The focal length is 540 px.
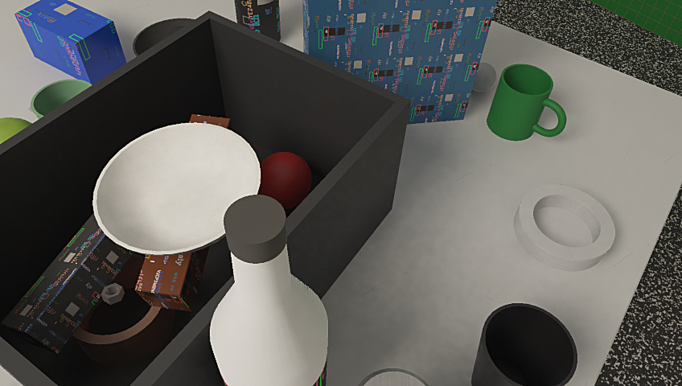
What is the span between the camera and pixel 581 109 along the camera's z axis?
2.581 feet

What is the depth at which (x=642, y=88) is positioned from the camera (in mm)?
823

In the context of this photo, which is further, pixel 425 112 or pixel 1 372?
pixel 425 112

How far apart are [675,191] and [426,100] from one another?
0.337 metres

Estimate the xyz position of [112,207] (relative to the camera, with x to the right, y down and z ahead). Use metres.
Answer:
(-0.198, 0.013, 0.471)

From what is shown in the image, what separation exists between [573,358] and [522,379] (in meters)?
0.090

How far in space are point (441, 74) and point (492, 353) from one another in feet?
1.148

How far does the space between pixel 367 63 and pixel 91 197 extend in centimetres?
34.9

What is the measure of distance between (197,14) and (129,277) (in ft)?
1.714

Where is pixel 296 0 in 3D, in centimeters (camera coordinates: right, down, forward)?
(-7.8, -33.5, 94.5)

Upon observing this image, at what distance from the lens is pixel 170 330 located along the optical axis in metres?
0.540

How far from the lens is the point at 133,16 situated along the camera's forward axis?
89.5cm

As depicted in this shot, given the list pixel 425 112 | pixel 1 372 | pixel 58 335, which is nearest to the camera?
pixel 58 335

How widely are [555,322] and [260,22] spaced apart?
0.584m

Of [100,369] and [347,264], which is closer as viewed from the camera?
[100,369]

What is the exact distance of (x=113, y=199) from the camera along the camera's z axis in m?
0.477

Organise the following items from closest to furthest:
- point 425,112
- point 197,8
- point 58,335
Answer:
point 58,335 < point 425,112 < point 197,8

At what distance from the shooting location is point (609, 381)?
58.88 inches

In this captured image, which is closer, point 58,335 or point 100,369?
point 58,335

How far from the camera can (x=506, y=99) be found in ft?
2.298

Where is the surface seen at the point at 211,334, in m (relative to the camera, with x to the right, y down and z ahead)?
(-0.082, 0.089, 0.344)

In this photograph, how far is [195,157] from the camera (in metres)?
0.516

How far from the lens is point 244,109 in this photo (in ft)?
2.226
